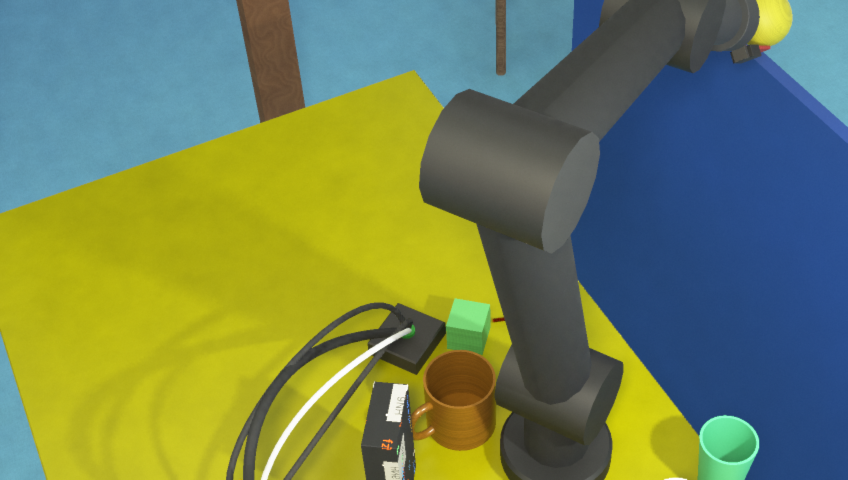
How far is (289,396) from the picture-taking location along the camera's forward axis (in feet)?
5.069

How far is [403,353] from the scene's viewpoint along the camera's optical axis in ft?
5.083

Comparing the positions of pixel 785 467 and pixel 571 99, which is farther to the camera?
pixel 785 467

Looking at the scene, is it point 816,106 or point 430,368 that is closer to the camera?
point 430,368

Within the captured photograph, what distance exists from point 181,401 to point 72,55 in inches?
90.81

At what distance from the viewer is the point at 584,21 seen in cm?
205.2

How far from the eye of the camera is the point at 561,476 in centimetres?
140.5

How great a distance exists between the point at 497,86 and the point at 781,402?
1694mm

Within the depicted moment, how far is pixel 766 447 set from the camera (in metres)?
1.999

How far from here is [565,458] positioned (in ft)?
4.596

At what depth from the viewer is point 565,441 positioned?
1.375 metres

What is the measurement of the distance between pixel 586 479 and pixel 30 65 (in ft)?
8.803

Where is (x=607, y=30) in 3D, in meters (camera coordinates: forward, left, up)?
(1.185, -0.181, 0.206)

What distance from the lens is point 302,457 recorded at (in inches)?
52.73

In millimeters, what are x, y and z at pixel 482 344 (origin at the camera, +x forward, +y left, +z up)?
(1560, -76, -136)

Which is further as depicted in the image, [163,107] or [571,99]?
[163,107]

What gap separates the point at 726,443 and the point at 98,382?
799mm
